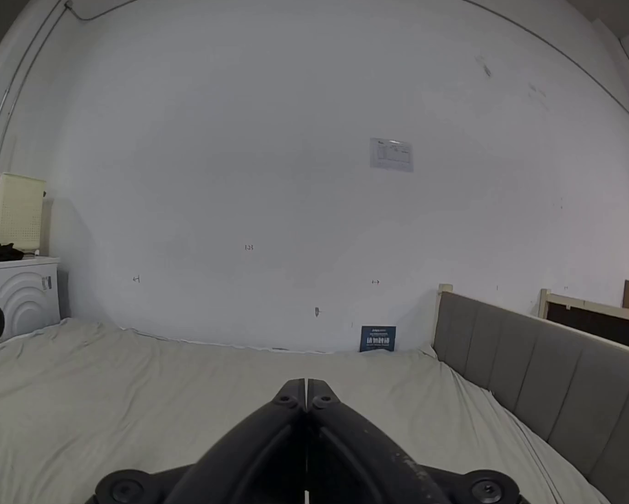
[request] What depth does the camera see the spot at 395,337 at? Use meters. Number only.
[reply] 1.22
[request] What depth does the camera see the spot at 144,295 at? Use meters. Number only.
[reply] 1.19
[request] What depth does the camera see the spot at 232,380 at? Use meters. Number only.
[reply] 0.77
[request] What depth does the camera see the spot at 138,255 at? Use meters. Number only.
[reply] 1.19
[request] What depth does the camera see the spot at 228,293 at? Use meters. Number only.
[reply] 1.20
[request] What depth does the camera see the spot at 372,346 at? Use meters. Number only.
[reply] 1.21
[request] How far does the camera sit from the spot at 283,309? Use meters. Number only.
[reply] 1.21
